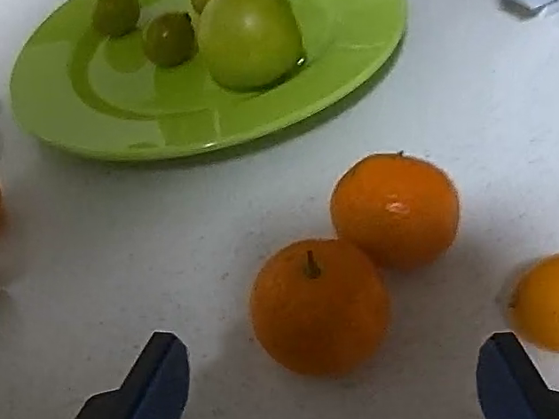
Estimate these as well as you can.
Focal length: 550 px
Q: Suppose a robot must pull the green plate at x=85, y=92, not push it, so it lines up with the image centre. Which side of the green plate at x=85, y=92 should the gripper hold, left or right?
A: Right
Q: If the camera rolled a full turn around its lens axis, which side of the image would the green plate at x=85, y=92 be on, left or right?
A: Left
